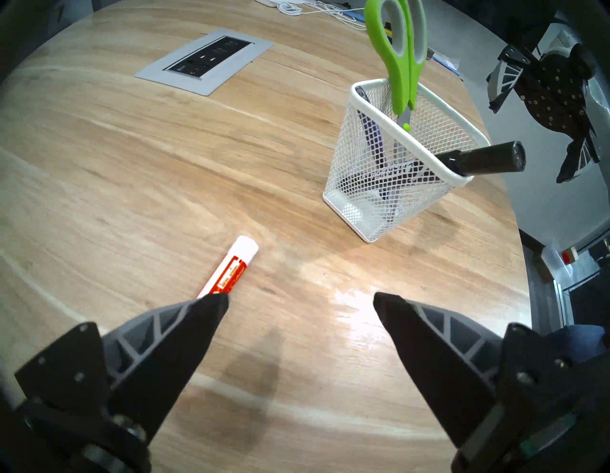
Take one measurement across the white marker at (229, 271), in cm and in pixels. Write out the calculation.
Real size: about 1.7 cm
Edge pixels: (219, 264), (239, 278)
Size in the image = sqrt((239 - 219)^2 + (278 - 264)^2) = 24 px
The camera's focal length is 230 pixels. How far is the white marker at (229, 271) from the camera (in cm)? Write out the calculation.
Distance = focal length * real size / size in the image = 230 * 1.7 / 24 = 16.3 cm
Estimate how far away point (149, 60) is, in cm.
28.8
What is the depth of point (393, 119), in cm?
18.9
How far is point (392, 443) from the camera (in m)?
0.141
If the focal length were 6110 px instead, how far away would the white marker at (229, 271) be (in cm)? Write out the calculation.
Distance = focal length * real size / size in the image = 6110 * 1.7 / 24 = 432.8 cm
